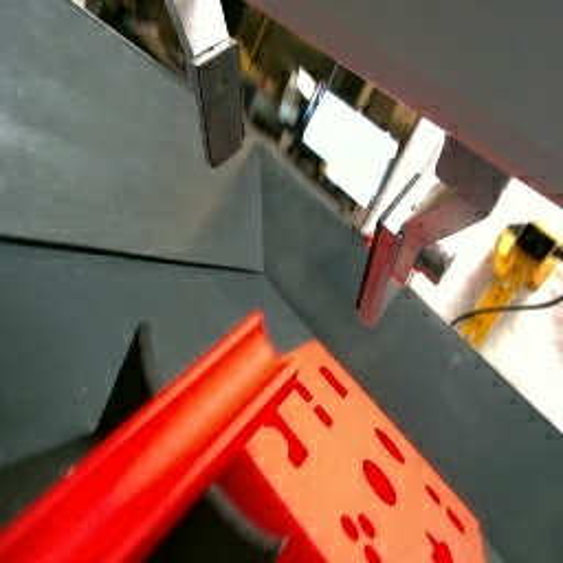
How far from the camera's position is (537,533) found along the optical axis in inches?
17.52

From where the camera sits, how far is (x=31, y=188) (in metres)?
0.31

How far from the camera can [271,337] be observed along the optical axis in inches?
19.27

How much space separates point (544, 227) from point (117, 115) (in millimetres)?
607

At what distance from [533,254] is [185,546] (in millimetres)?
563

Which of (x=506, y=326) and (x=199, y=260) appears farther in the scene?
(x=506, y=326)

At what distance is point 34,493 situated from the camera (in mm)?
174

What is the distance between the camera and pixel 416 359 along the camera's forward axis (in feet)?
1.74

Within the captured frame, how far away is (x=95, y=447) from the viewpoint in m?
0.21

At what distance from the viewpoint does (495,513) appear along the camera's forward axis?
18.26 inches

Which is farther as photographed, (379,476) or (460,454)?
(460,454)

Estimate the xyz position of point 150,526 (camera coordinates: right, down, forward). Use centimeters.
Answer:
(-5.2, 7.6, 14.1)

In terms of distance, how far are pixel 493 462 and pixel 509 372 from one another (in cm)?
14.2

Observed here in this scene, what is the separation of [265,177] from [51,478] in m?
0.55

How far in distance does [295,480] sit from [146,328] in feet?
0.41

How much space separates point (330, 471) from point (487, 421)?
34.4 centimetres

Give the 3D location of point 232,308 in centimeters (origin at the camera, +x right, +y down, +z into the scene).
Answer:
(-6.0, 2.9, 47.6)

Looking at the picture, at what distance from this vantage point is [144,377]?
0.20 meters

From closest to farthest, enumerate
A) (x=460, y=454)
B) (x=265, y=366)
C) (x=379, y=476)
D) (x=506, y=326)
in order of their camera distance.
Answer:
(x=265, y=366)
(x=379, y=476)
(x=460, y=454)
(x=506, y=326)

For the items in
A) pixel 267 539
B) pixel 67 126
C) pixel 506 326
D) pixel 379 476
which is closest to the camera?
pixel 267 539

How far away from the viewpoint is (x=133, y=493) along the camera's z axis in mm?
149

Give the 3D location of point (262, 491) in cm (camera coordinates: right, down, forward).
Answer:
(-0.8, 10.0, 21.7)

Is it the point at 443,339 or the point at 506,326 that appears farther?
the point at 506,326
